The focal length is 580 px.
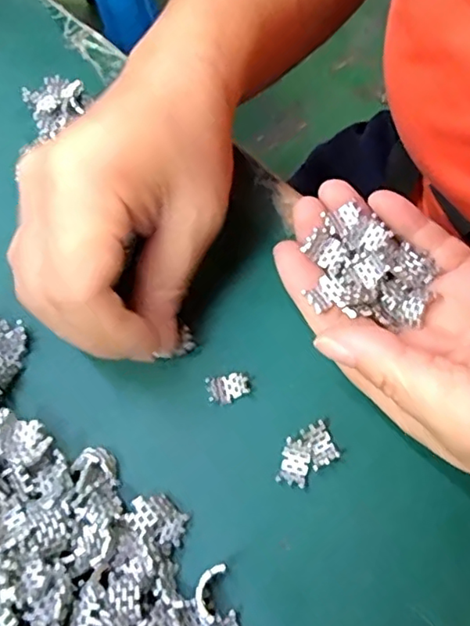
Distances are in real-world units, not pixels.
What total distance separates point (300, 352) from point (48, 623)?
0.12 m

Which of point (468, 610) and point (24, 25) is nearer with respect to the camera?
point (468, 610)

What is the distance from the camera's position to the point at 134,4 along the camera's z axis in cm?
106.3

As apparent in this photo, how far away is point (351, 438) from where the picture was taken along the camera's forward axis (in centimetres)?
22.5

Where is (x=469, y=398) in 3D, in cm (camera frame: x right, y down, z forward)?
(6.9, 2.5, 16.7)

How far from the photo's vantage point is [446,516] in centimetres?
21.0

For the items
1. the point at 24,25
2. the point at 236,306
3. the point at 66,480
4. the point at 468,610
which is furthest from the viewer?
the point at 24,25

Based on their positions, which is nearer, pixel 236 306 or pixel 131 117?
pixel 131 117

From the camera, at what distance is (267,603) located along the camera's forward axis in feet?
0.68

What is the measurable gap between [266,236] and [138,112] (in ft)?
0.30

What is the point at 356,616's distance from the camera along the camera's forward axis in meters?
0.20

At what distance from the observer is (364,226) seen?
0.714ft

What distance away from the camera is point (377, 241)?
0.21 metres

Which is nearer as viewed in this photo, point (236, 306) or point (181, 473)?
point (181, 473)

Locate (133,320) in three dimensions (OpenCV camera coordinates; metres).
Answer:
(-0.035, 0.002, 0.211)

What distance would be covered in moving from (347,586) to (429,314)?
0.325 ft

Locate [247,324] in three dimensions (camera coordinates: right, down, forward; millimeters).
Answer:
(6, 5, 253)

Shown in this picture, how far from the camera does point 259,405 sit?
23.5cm

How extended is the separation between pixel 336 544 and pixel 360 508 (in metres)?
0.01

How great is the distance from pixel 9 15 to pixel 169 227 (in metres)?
0.24

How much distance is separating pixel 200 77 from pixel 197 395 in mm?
125

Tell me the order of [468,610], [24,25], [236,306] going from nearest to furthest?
[468,610] < [236,306] < [24,25]

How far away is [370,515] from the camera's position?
21.4 cm
